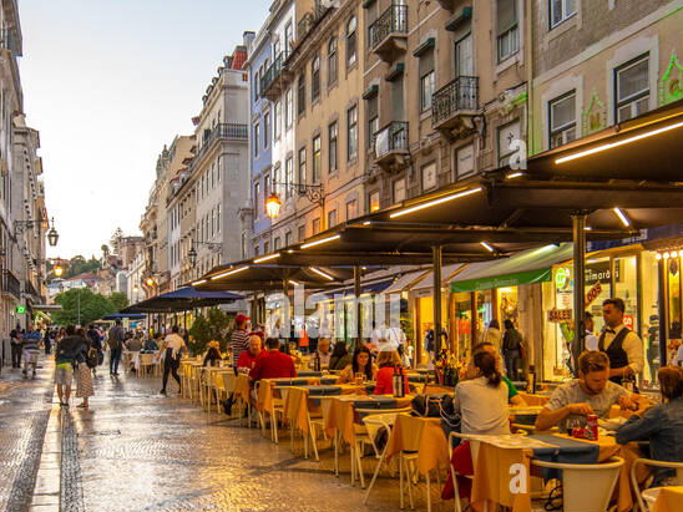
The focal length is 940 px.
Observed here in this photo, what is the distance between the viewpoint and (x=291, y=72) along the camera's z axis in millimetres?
46674

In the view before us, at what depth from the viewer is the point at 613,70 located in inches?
791

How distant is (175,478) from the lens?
10.5 metres

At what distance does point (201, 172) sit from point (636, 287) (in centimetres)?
5431

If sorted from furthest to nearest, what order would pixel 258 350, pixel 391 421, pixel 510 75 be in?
pixel 510 75, pixel 258 350, pixel 391 421

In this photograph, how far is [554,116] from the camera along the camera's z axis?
74.2ft

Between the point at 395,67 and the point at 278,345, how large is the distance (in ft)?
60.2

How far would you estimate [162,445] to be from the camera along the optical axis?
545 inches

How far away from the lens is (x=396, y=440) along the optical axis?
8589mm

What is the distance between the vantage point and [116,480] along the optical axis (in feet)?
34.3

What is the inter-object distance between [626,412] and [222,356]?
17817mm

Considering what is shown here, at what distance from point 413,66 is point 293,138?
15433 millimetres

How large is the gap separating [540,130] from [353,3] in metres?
17.1

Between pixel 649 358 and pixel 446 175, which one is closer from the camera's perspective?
pixel 649 358

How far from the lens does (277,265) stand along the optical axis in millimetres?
20093

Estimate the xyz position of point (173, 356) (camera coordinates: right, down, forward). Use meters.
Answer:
(-4.98, 3.03, 27.70)

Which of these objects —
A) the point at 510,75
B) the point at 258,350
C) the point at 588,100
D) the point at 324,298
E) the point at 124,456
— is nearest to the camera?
the point at 124,456

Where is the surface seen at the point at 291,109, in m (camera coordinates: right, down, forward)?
(-2.50, -7.09, 47.57)

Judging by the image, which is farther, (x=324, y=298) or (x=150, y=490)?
(x=324, y=298)

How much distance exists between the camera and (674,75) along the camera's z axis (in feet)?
58.9

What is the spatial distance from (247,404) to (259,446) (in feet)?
11.8

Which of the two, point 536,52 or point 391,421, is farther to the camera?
point 536,52

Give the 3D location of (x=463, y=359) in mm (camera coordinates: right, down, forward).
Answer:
(2744, 2364, 21117)
